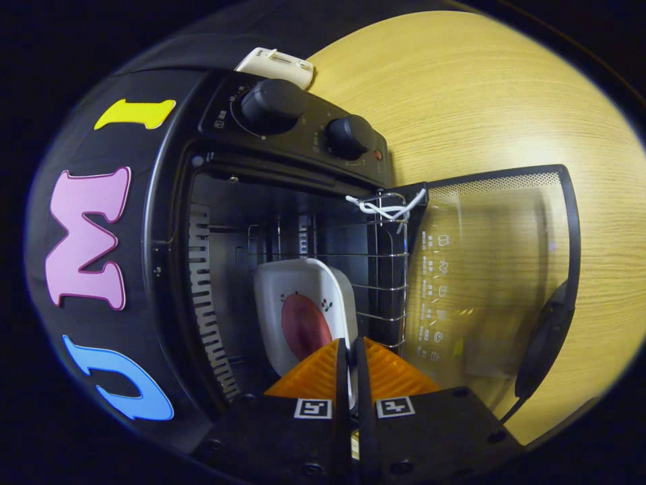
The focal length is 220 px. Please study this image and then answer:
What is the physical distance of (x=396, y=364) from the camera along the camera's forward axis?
3.74 inches

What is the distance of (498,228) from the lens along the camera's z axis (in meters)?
0.132

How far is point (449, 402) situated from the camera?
4.6cm

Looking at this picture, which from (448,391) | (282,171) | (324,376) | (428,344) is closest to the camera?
(448,391)

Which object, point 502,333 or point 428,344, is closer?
point 502,333

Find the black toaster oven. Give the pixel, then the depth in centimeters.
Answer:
(291,145), 10.6 centimeters

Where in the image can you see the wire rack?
[386,269]

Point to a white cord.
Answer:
(393,215)

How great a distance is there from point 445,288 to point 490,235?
6.5cm

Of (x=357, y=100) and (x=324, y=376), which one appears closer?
(x=324, y=376)

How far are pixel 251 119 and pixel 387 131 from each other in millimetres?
179

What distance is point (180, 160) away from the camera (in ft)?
0.236

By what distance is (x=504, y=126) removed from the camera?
11.7cm

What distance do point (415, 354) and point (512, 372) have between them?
105 mm

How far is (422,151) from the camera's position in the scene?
0.593 ft

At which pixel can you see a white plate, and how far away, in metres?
[291, 286], 0.199 metres

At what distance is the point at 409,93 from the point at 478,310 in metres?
0.272

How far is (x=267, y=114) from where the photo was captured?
8.5 centimetres

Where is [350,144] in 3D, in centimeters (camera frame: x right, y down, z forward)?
(1.5, -7.0, 12.4)

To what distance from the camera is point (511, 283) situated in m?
0.121

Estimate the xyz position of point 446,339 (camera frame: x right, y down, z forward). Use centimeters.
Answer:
(10.9, 10.1, 15.7)

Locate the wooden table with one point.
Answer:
(506, 94)
